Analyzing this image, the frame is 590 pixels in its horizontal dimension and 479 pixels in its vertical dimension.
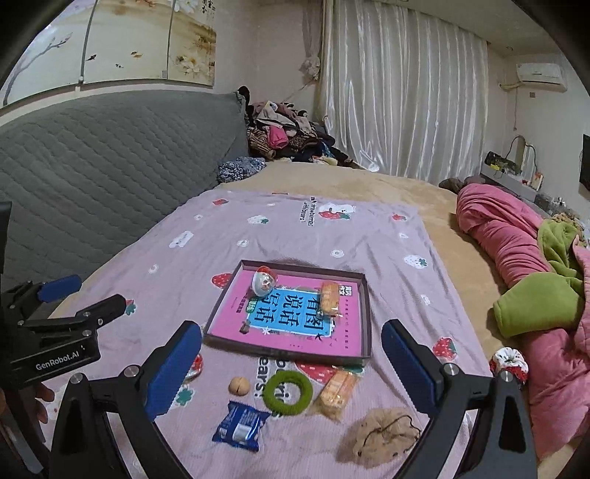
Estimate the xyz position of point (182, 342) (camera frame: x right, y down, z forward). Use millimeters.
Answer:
(-51, 39, 90)

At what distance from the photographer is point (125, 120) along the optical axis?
0.572 m

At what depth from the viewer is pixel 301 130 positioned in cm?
180.4

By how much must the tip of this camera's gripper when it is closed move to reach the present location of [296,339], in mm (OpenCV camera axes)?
(5, 119, 281)

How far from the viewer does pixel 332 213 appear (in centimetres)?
84.2

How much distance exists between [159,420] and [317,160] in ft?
6.406

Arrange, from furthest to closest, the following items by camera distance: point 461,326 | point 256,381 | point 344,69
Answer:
point 344,69 > point 461,326 > point 256,381

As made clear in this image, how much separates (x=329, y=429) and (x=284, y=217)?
0.679m

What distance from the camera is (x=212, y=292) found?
0.504 metres

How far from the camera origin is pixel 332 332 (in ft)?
1.386

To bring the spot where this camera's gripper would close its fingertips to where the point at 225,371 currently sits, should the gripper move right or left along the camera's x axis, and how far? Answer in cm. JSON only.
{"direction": "left", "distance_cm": 11.9}

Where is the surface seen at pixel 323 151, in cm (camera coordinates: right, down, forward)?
(27.6, -96.5, 190.3)

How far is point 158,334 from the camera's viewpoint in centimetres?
38.4

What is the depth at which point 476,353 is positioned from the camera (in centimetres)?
33.4

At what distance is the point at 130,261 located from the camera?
558 mm

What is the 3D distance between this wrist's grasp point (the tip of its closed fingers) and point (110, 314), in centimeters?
14.6

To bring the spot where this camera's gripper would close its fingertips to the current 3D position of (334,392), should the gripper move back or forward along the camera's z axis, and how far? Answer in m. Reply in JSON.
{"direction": "forward", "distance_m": 0.163}

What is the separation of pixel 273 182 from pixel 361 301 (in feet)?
2.975

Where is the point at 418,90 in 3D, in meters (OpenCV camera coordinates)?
(1.438, -1.912, 1.764)

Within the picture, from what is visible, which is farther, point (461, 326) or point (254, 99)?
point (254, 99)

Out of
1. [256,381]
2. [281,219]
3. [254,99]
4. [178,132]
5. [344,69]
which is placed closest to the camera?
[256,381]

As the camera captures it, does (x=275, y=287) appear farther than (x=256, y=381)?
Yes

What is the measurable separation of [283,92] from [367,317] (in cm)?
270.0

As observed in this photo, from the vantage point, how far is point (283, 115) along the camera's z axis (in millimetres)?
1806

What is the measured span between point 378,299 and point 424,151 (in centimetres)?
257.8

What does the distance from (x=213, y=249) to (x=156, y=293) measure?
219 mm

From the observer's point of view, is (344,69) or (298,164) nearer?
(298,164)
